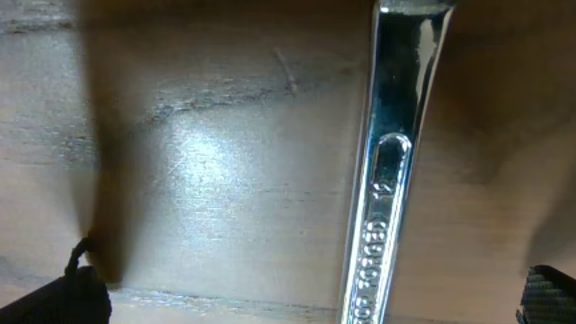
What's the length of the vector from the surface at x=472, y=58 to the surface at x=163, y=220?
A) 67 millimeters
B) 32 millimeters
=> A)
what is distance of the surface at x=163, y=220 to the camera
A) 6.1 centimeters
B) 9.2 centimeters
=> B)
